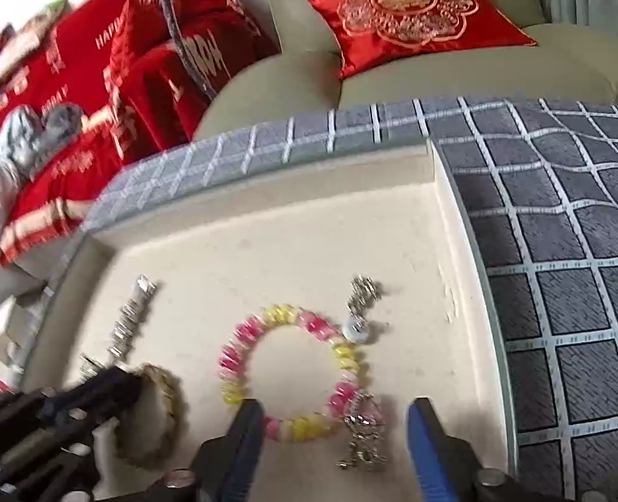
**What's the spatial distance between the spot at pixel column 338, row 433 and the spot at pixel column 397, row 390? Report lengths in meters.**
0.032 meters

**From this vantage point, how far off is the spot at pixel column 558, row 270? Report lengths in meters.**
0.160 meters

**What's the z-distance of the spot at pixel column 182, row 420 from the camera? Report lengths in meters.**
0.166 meters

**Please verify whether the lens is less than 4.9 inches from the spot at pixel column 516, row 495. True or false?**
true

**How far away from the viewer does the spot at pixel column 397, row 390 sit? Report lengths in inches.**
5.7 inches

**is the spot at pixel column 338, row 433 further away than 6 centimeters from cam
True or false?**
true

